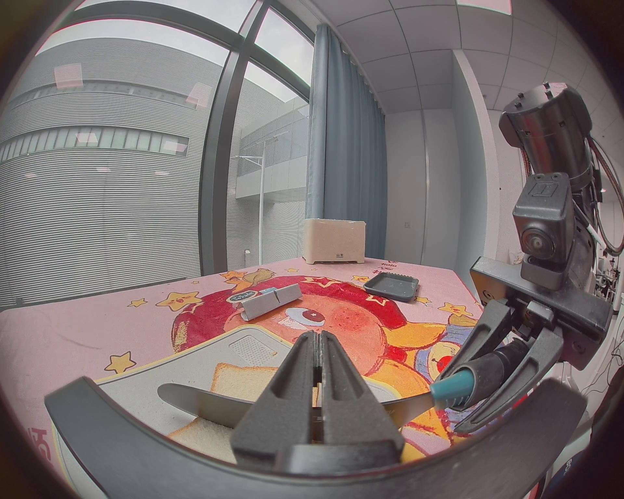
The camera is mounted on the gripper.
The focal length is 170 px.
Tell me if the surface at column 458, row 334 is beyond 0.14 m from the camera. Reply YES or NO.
YES
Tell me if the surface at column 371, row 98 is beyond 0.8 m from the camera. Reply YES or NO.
YES
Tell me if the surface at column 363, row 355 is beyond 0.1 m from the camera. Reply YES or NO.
YES
